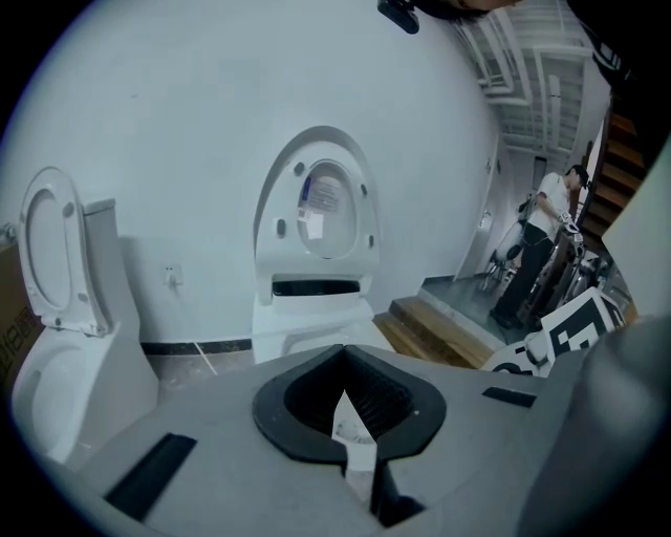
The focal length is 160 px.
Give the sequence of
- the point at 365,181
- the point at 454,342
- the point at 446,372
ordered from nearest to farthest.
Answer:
the point at 446,372
the point at 365,181
the point at 454,342

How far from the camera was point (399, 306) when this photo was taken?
44.65 inches

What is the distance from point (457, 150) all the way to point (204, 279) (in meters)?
1.734

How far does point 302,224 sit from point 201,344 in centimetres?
74.1

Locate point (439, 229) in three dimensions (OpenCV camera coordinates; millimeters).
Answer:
(806, -305, 1108)

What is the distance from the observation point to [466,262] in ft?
5.620

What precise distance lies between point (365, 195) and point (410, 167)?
0.468m

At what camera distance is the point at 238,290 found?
1.902 feet

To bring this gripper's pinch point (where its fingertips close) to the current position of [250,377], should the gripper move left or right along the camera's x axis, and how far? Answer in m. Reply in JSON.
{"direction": "left", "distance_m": 0.052}

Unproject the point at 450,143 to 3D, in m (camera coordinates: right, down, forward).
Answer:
(0.786, -0.874, 0.794)

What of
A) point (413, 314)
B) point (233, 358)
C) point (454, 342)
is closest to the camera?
point (233, 358)

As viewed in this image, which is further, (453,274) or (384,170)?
(453,274)

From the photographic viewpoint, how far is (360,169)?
514 millimetres

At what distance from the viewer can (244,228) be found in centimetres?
50.4

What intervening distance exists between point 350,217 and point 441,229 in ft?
3.261

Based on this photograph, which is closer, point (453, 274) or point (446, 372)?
point (446, 372)

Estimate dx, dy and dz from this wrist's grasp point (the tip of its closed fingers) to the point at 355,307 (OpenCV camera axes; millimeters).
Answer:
(58, 93, 454)

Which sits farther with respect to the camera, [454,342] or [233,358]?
[454,342]

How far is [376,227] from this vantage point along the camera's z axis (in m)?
0.546

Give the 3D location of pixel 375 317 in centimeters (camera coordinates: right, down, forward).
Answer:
(27.8, 36.4, 111.2)

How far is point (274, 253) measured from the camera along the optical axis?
0.375m

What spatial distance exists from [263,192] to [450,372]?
44.6cm

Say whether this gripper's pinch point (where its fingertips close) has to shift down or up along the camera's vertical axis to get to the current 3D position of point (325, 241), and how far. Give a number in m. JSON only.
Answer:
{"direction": "up", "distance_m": 0.143}

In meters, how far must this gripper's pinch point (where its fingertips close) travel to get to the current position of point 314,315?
0.382

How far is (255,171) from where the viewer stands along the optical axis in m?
0.439

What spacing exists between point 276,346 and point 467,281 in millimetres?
2550

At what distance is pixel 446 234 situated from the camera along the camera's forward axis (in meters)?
1.189
